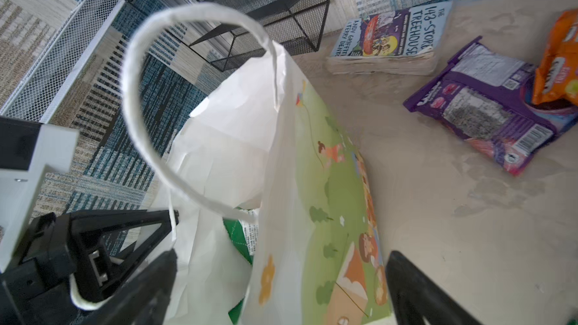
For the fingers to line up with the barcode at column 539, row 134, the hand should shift 29.5 centimetres right.
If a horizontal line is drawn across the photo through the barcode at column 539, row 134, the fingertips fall below it.
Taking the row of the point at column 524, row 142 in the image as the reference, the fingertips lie below it.
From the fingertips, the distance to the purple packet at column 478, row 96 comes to 33.8 centimetres.
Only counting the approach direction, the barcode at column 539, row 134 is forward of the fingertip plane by 16.0 centimetres.
